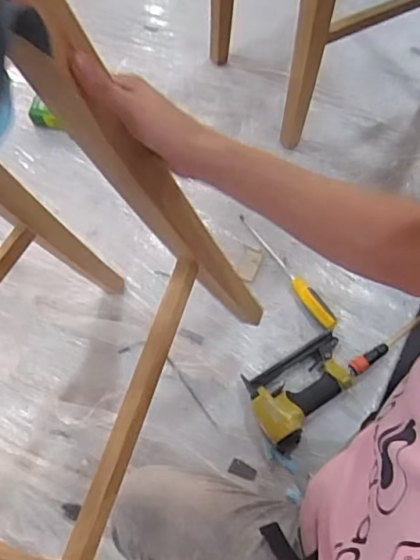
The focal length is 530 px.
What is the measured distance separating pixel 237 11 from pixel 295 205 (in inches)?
36.01

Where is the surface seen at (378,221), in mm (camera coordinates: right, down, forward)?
(152, -53, 475)

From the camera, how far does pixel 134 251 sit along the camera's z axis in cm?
104.0

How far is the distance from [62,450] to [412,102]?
1.004 m

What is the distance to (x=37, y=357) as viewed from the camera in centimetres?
94.6

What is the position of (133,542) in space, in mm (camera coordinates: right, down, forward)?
(-100, 343, 693)

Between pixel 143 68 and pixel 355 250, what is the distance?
35.03 inches

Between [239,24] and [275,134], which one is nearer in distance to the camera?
[275,134]

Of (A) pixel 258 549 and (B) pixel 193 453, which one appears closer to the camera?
(A) pixel 258 549

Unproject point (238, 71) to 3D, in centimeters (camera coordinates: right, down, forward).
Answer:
(6.4, -46.2, 120.4)

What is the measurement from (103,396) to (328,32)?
2.426ft

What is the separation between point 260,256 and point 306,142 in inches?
11.05

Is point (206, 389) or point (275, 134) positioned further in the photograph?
point (275, 134)

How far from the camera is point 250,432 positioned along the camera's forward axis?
0.873 meters

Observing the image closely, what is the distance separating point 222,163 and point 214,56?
0.788 m

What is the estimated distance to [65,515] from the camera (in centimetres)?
82.3

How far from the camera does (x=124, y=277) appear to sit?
101.5cm

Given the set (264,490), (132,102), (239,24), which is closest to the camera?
(132,102)

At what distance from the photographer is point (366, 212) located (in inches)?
18.85

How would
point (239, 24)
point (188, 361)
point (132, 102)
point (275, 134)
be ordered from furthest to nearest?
point (239, 24), point (275, 134), point (188, 361), point (132, 102)

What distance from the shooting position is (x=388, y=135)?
3.699 ft

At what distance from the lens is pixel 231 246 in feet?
3.326

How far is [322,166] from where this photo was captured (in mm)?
1101
